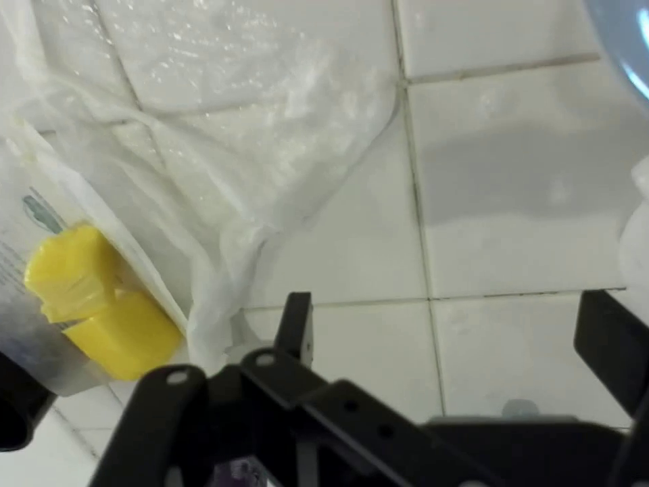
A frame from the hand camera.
Can you tell how much farther the camera is from the spot at pixel <382, 394> than from the spot at pixel <291, 119>?
=> Approximately 4.0 in.
Which is the far one, the crumpled plastic bag at <241, 182> or the spot at pixel <418, 319>?
=> The spot at pixel <418, 319>.
4.9 in — is the spot at pixel <255, 258> closer than that to the camera? Reply YES or NO.
=> NO.
Please report the distance between the lens and the spot at pixel <109, 261>.
=> Approximately 10.2 in.
Does the spot at pixel <543, 124> sit beyond the 10 in mark from the camera? Reply YES or NO.
=> NO.
